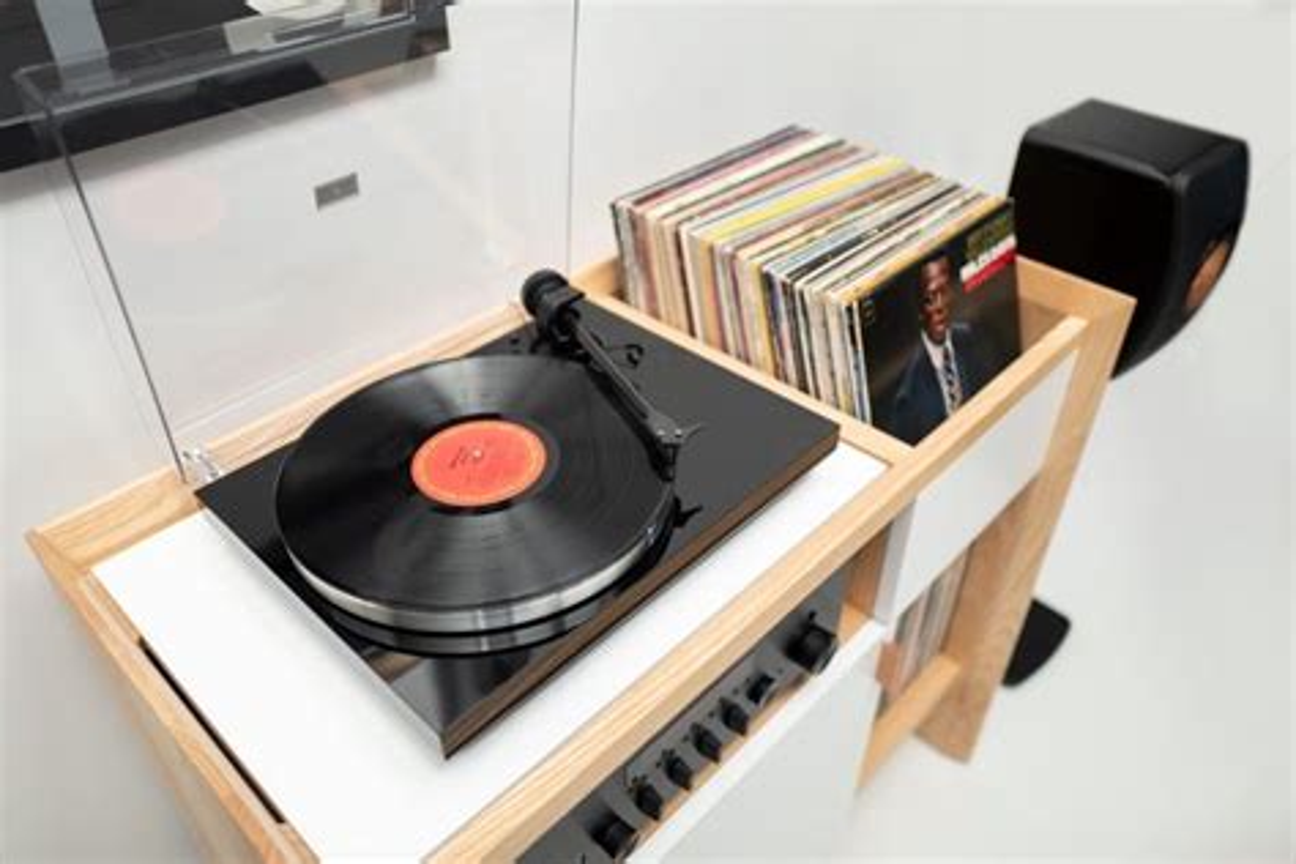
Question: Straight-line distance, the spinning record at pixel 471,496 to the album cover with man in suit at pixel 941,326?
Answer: 1.7ft

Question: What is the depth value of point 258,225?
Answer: 3.9ft

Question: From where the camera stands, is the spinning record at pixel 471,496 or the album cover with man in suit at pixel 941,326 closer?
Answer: The spinning record

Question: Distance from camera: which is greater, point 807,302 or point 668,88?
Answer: Point 668,88

